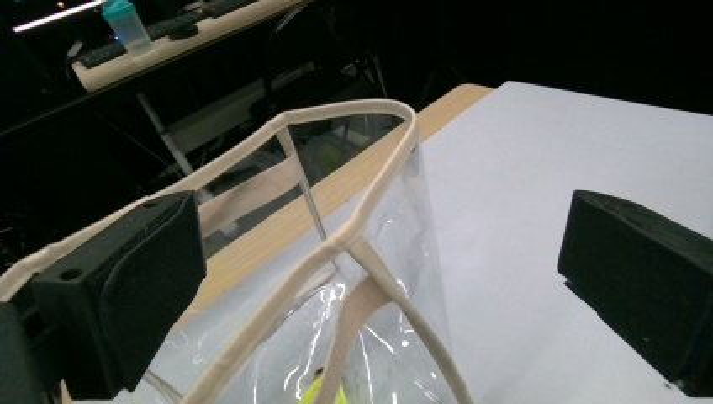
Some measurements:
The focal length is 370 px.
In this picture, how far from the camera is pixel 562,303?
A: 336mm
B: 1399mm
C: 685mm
A
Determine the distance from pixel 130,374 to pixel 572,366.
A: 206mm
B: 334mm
B
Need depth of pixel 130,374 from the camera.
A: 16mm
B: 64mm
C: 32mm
B
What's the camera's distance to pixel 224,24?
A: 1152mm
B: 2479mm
A
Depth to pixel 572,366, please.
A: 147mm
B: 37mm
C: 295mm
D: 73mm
C
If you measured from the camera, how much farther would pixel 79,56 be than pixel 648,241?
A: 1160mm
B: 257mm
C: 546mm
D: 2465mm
A
